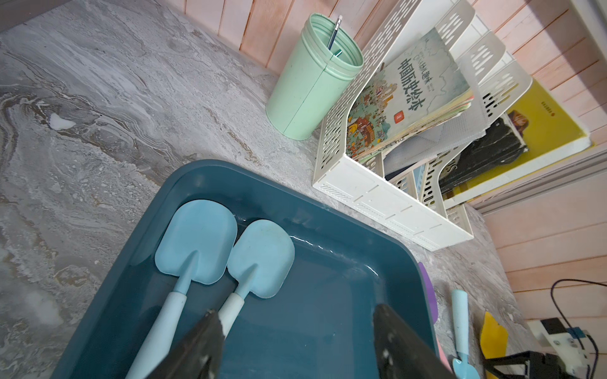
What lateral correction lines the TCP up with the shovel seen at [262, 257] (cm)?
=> left by 4.4 centimetres
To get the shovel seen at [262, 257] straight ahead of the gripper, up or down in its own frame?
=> down
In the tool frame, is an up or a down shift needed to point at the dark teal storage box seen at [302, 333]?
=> down
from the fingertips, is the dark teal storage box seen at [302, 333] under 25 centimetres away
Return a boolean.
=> true
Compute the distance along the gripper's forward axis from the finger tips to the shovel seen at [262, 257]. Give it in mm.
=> 138 millimetres
